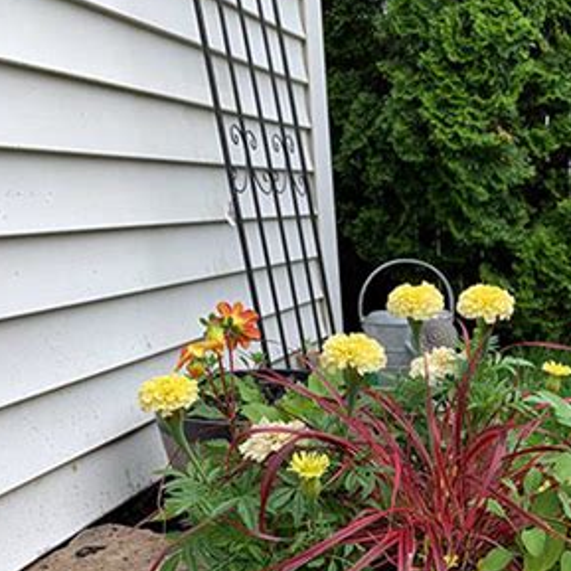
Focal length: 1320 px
- The galvanized watering can or the spot at [481, 498]: which one is nearer the camera?
- The spot at [481, 498]
- Work out which of the spot at [76, 277] and the spot at [415, 26] is closer to the camera.
- The spot at [76, 277]
- how far away is the spot at [510, 155] from the camera in this shot
(in cm) No need to be exact. Spell it out.
- Three hundred seventeen centimetres
